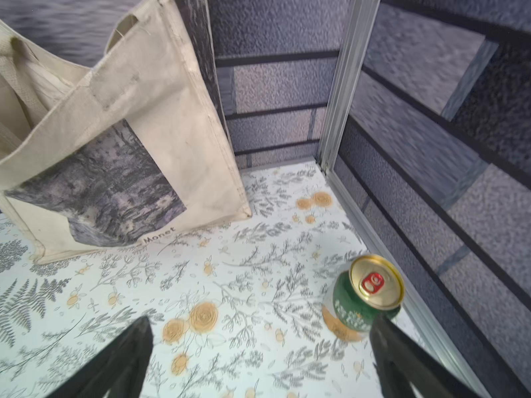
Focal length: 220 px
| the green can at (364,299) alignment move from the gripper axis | 101 mm right, 89 mm down |
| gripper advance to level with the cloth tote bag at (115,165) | 159 mm |
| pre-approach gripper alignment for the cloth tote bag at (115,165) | 151 mm left, 14 mm up |
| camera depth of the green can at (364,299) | 216 mm |
